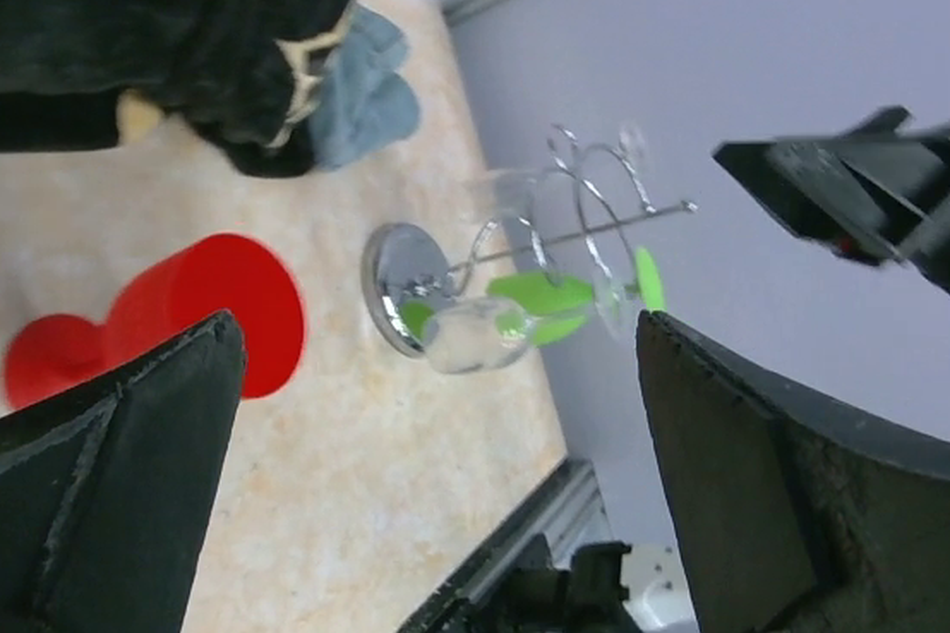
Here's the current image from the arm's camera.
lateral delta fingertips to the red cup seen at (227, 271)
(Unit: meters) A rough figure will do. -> left by 0.10 m
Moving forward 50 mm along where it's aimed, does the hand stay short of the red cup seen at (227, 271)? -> yes
